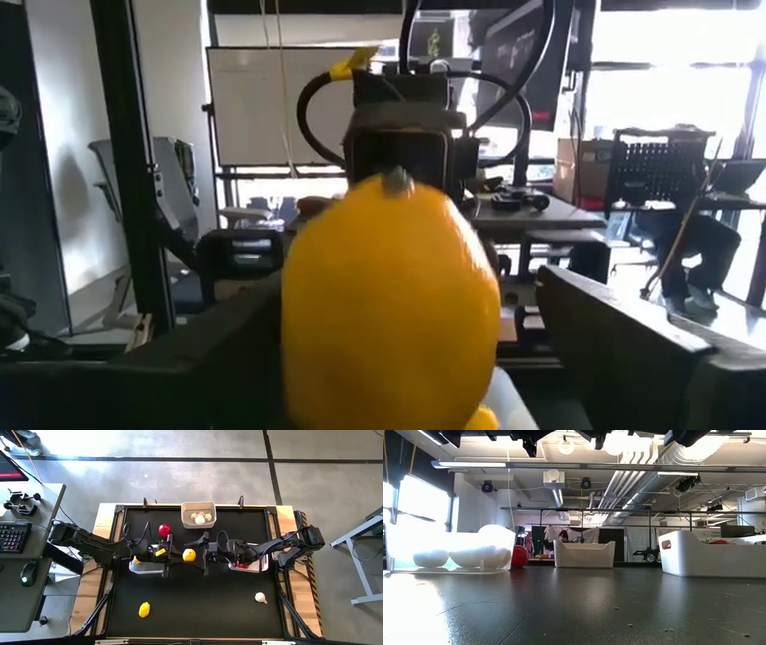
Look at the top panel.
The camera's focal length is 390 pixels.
### The gripper tips — how far from the lemon seen at column 390, row 310, in metres? Leave out the unit.
0.034

